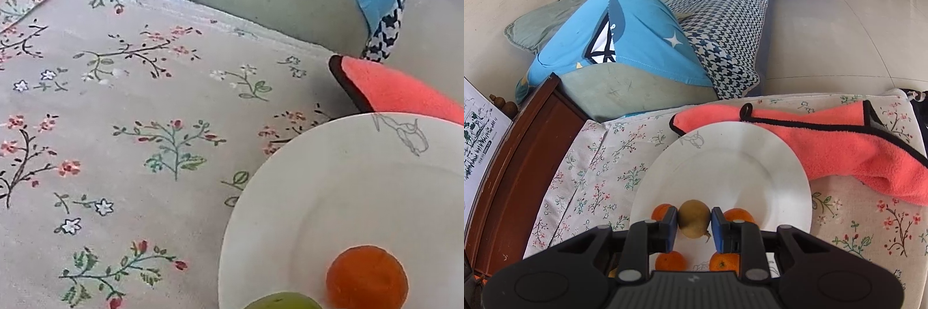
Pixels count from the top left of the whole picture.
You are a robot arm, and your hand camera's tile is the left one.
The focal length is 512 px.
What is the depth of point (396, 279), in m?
0.206
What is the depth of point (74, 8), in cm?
31.7
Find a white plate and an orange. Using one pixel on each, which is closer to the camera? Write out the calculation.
White plate: pixel (418, 194), depth ≈ 26.1 cm
Orange: pixel (366, 283), depth ≈ 20.2 cm
Depths: 20.2 < 26.1
Answer: orange
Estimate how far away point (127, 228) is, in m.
0.225
